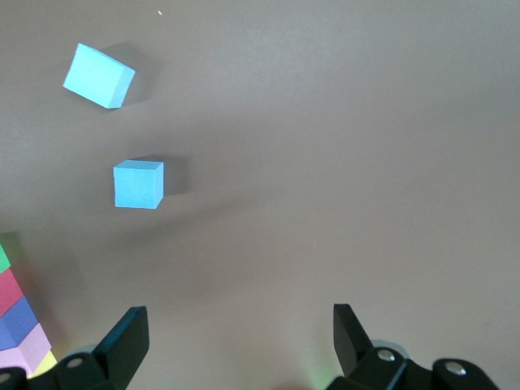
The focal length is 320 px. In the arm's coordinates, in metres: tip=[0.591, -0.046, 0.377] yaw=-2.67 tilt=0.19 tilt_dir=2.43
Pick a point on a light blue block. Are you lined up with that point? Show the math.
Light blue block: at (98, 77)
Spot straight below the gripper: (236, 167)
Gap right in the image: about -0.177 m
Gap up in the image: about 0.139 m
Image right, in the arm's axes = (cos(yaw), sin(yaw)) = (cos(-2.67), sin(-2.67)) = (-0.891, -0.454)
Image up, in the arm's axes = (-sin(yaw), cos(yaw)) = (0.454, -0.891)
Move = gap right * image right + gap up * image up = -0.177 * (-0.891, -0.454) + 0.139 * (0.454, -0.891) = (0.221, -0.043) m
New position = tip + move = (0.591, -0.046) + (0.221, -0.043) = (0.812, -0.089) m
Distance to move = sqrt(0.221^2 + (-0.043)^2) = 0.225 m
Lined up (within 0.02 m)? 0.225 >= 0.02, so no
